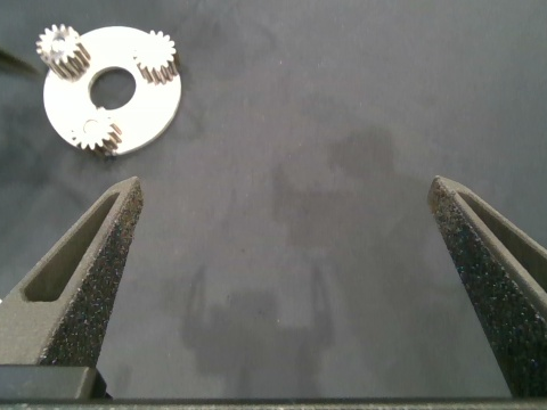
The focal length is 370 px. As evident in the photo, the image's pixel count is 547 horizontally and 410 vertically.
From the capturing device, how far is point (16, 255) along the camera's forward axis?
332 mm

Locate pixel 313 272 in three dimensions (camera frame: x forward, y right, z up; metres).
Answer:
(0.344, 0.037, -0.063)

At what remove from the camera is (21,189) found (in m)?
0.345

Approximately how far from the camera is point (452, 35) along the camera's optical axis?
0.399m

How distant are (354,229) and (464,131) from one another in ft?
0.493

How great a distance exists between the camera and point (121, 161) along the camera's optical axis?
355 mm

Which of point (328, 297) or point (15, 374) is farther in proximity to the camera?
point (328, 297)

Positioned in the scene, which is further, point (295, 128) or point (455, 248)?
point (295, 128)

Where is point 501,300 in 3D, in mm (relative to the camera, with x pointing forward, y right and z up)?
(90, 54, -23)

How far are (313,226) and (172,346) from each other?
0.555 feet

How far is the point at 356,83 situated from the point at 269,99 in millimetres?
90

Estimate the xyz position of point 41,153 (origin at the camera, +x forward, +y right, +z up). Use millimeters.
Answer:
(353, -231, 52)

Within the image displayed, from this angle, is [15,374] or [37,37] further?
[37,37]

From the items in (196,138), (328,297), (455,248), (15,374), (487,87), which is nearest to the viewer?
(15,374)

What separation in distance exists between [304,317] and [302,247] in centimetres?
6.3

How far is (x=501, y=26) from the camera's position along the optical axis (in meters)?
0.403

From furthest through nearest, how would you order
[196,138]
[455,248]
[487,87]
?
1. [487,87]
2. [196,138]
3. [455,248]

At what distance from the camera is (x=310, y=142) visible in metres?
0.368

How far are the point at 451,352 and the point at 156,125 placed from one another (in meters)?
0.343

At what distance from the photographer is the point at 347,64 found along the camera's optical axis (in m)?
0.387

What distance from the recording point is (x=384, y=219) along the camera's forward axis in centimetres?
35.7

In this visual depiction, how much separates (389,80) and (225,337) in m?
0.300

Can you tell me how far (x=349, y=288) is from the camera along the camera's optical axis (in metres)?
0.343
